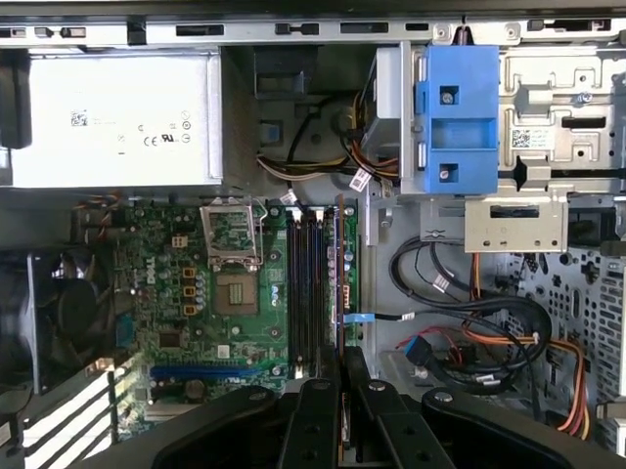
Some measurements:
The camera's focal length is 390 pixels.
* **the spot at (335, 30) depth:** 21.4 cm
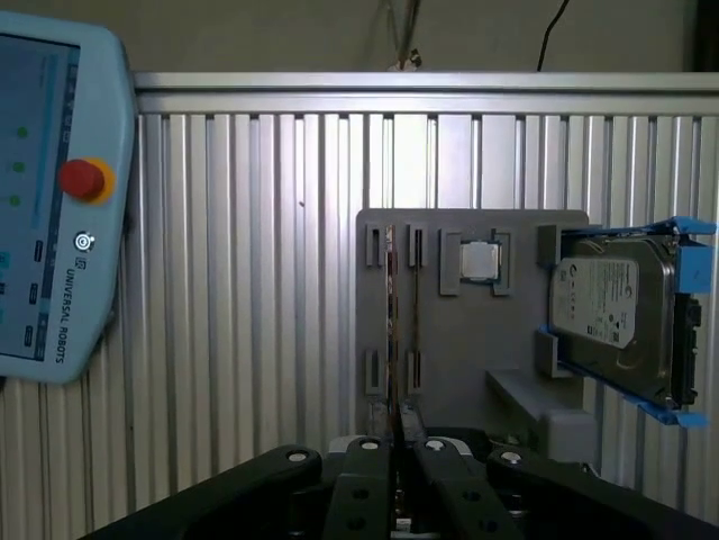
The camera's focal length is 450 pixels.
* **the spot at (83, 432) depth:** 41.0 cm
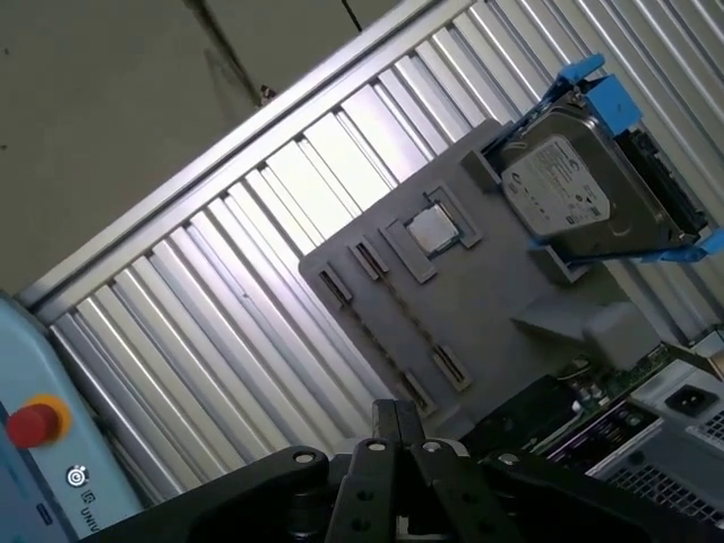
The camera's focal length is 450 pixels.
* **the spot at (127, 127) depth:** 102.4 cm
